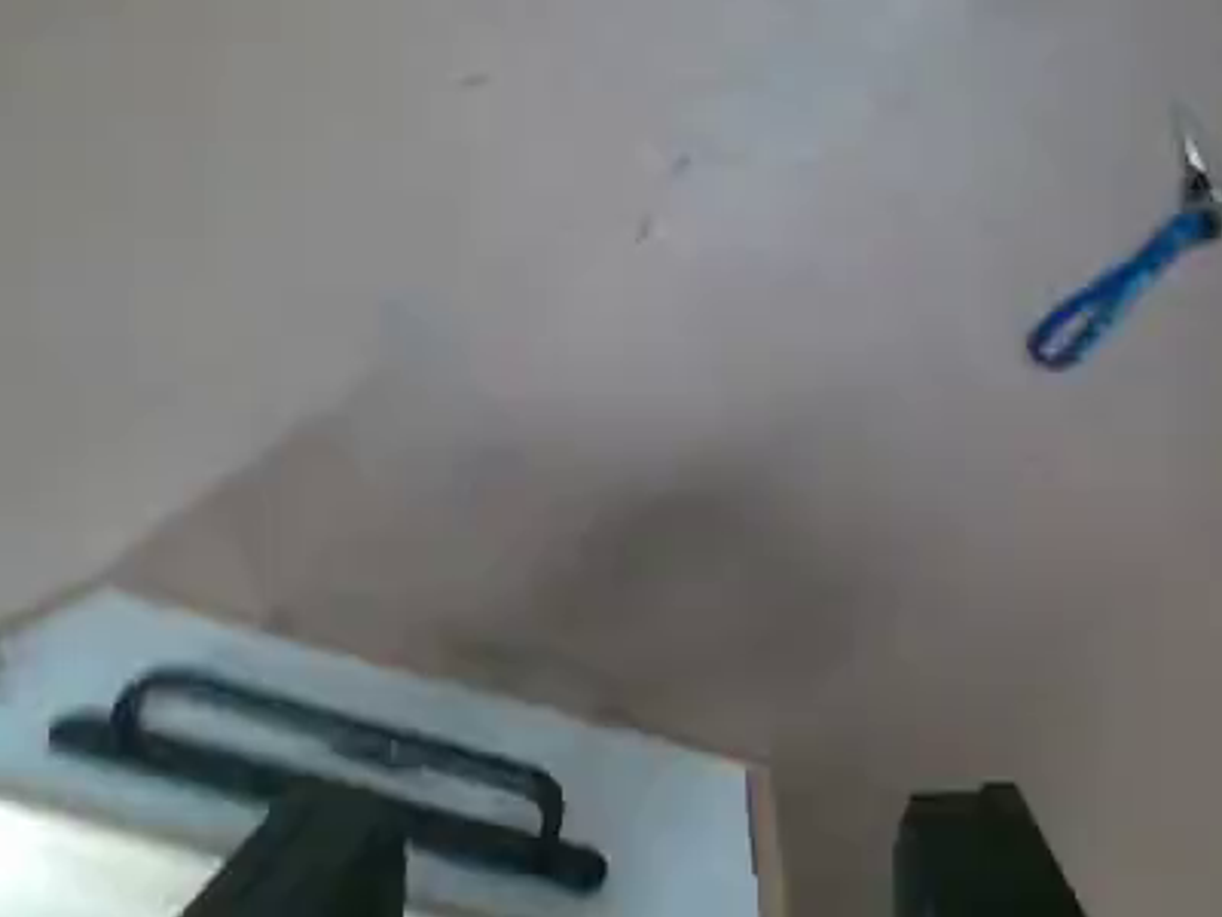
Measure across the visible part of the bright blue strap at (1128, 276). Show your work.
Real span ≈ 10.3 cm
Edge pixels: (1040, 361), (1199, 209)
Apparent span = √((1199 − 1040)² + (361 − 209)²) = 220 px
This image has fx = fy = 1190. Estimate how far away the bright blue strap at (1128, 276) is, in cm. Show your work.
Depth = focal length × real span ÷ apparent span = 1190 × 10.3 ÷ 220 = 55.7 cm
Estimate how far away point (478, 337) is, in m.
0.56
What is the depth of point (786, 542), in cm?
58.1
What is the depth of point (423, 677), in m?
0.57
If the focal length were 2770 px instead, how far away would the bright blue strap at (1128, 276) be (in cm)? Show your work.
Depth = focal length × real span ÷ apparent span = 2770 × 10.3 ÷ 220 = 129.7 cm
